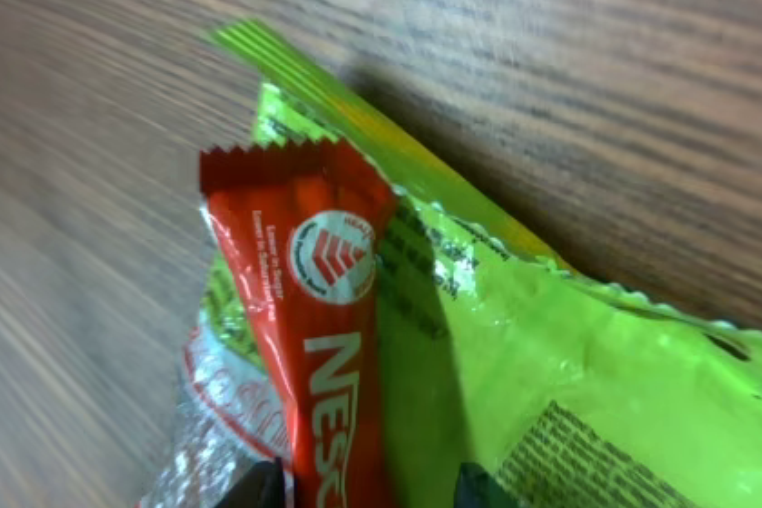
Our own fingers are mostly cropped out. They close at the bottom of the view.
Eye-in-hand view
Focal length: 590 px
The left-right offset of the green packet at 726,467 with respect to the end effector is 5 centimetres to the right.
